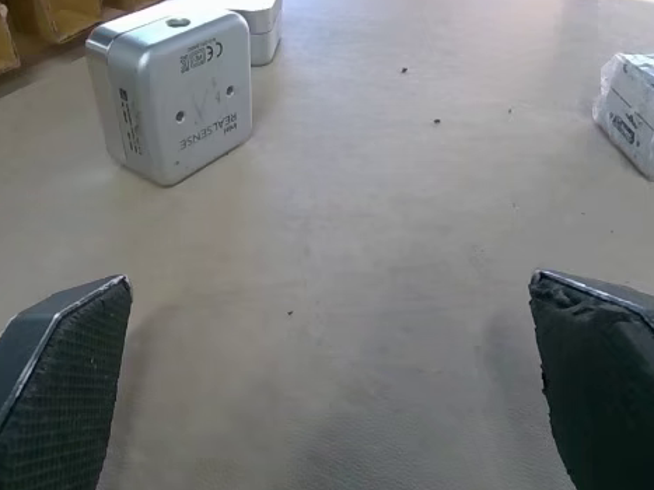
Question: Point (432, 352) is it farther from camera than point (493, 119)? Answer yes or no.
Answer: no

Question: camera to point (479, 242) distance pls
I need it in m.
Answer: Its depth is about 0.15 metres.

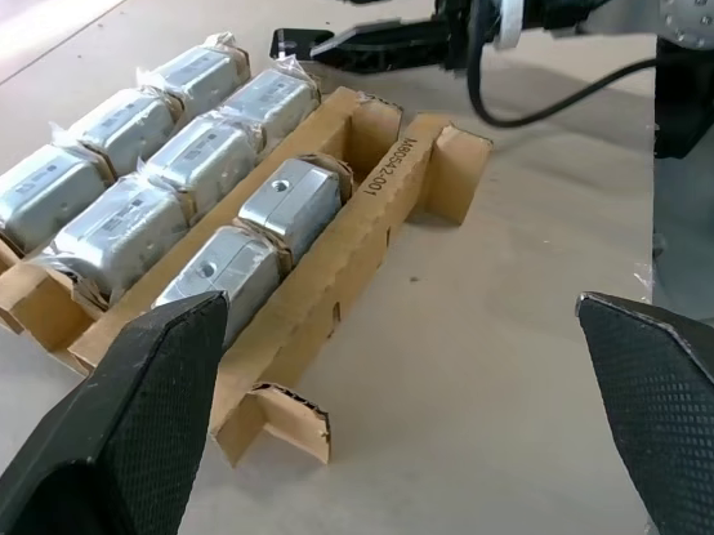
Question: camera to point (578, 10) distance pls
I need it in m.
Answer: Its depth is about 0.26 metres.

